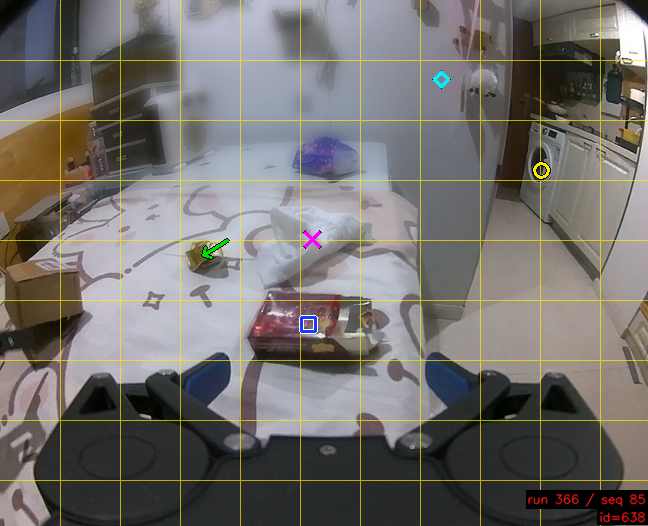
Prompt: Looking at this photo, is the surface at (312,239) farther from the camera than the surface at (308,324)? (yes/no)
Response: yes

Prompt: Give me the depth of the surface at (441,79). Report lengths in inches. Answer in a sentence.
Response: Looking through the camera, the surface at (441,79) is about 29.7 inches away.

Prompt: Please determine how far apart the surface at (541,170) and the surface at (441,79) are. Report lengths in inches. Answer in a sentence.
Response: Measured point to point, the surface at (541,170) and the surface at (441,79) are 81.5 inches apart.

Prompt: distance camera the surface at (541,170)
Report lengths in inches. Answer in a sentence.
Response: Seen from the camera, the surface at (541,170) lies at a depth of 82.4 inches.

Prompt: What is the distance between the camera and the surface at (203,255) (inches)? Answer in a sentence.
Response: The surface at (203,255) is at a depth of 12.4 inches.

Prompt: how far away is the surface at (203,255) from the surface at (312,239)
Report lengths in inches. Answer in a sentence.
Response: The actual distance between the surface at (312,239) and the surface at (203,255) is close to 4.9 inches.

